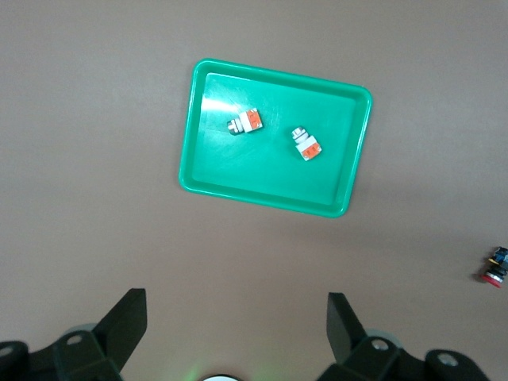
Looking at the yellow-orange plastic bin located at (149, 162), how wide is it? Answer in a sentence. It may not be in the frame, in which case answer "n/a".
n/a

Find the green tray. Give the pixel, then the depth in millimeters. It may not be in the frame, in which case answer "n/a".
(262, 199), 611 mm

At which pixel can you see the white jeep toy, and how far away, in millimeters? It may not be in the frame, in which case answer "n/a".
n/a

